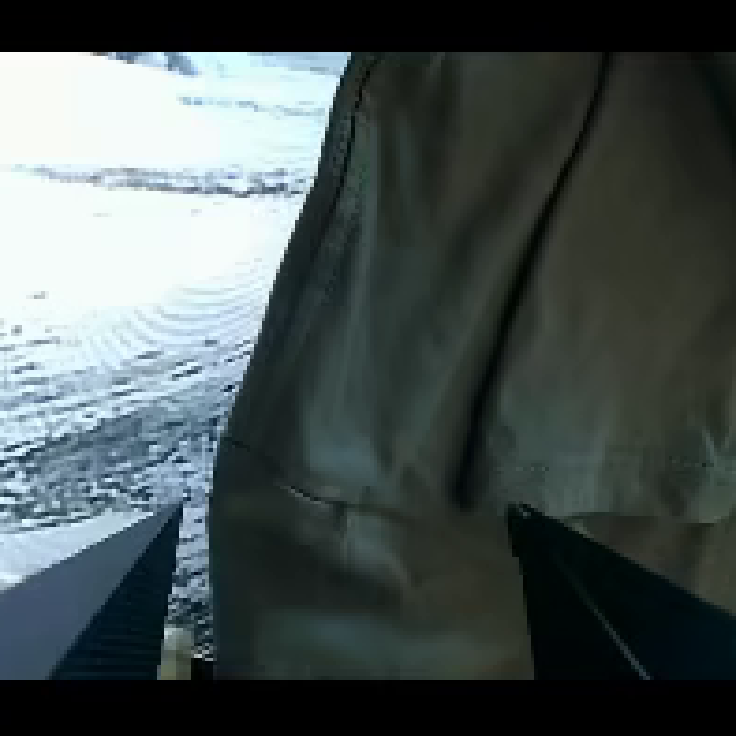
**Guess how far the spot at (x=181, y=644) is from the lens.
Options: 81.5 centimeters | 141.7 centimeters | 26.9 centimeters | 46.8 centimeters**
26.9 centimeters

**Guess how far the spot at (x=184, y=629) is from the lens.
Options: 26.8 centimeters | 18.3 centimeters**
26.8 centimeters

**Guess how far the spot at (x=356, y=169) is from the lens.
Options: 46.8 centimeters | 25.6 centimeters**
25.6 centimeters

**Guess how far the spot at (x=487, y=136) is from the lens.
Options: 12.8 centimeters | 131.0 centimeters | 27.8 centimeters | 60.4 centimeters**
27.8 centimeters

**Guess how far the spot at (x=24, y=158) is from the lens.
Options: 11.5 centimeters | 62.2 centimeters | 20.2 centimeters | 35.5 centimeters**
20.2 centimeters

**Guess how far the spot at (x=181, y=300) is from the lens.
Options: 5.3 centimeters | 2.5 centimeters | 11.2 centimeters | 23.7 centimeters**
23.7 centimeters

